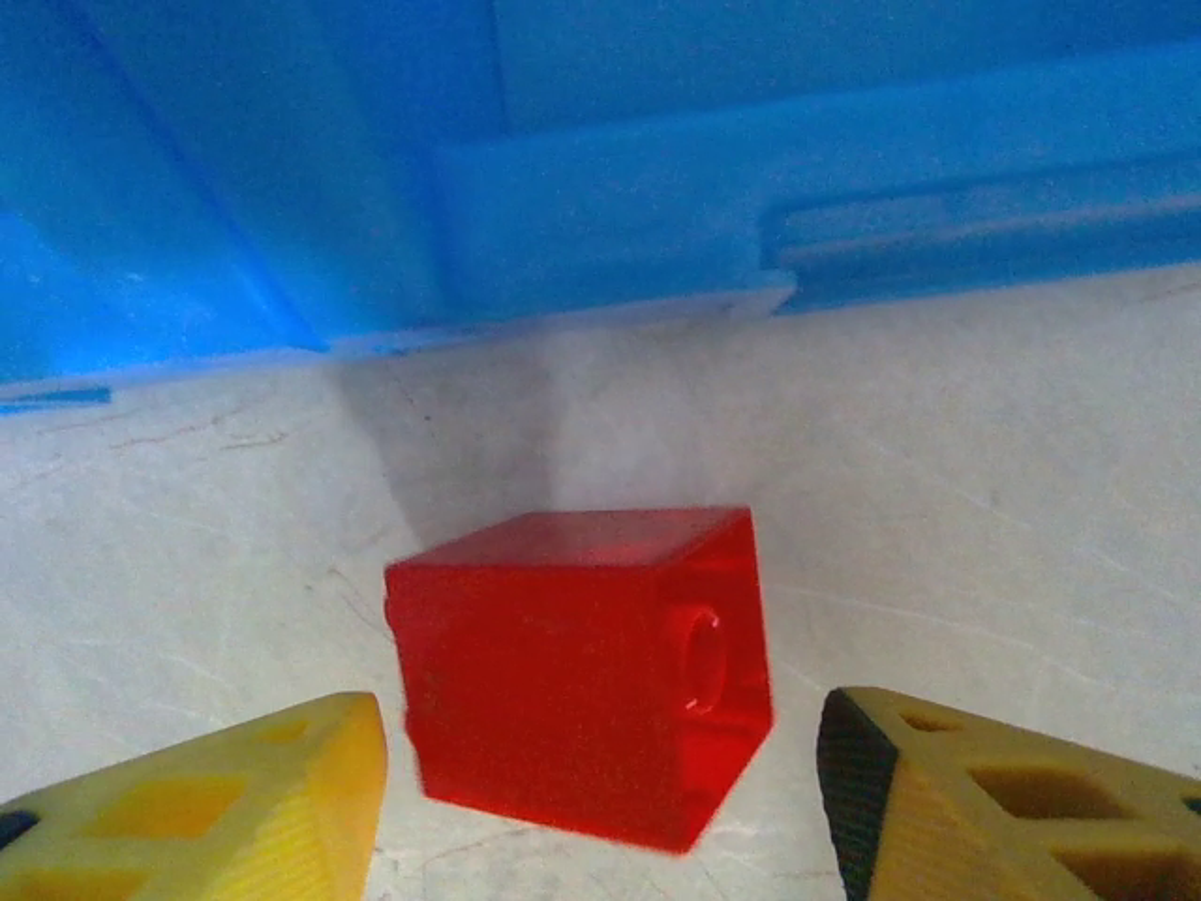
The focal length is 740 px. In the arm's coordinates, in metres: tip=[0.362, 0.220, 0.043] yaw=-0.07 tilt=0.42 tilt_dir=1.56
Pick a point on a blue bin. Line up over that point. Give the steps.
Blue bin: pixel (620, 207)
Where the gripper would land: (603, 731)
Gap right in the image ≈ 0.003 m
Gap up in the image ≈ 0.056 m
Image right, in the arm's axes = (cos(yaw), sin(yaw)) = (cos(-0.07), sin(-0.07)) = (0.998, -0.070)
Image up, in the arm's axes = (-sin(yaw), cos(yaw)) = (0.070, 0.998)
Move = gap right × image right + gap up × image up = 0.003 × (0.998, -0.070) + 0.056 × (0.070, 0.998) = (0.007, 0.056) m
New position = tip + move = (0.362, 0.220) + (0.007, 0.056) = (0.369, 0.276) m
Distance to move = √(0.007² + 0.056²) = 0.056 m
Lined up before moving (within 0.02 m)? 0.056 ≥ 0.02, so no
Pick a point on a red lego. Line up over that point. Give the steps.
Red lego: pixel (580, 665)
Where the gripper would land: (603, 731)
Gap right in the image ≈ -0.003 m
Gap up in the image ≈ 0.011 m
Image right, in the arm's axes = (cos(yaw), sin(yaw)) = (cos(-0.07), sin(-0.07)) = (0.998, -0.070)
Image up, in the arm's axes = (-sin(yaw), cos(yaw)) = (0.070, 0.998)
Move = gap right × image right + gap up × image up = -0.003 × (0.998, -0.070) + 0.011 × (0.070, 0.998) = (-0.002, 0.011) m
New position = tip + move = (0.362, 0.220) + (-0.002, 0.011) = (0.360, 0.231) m
Distance to move = √((-0.002)² + 0.011²) = 0.011 m
Lined up before moving (within 0.02 m)? 0.011 < 0.02, so yes
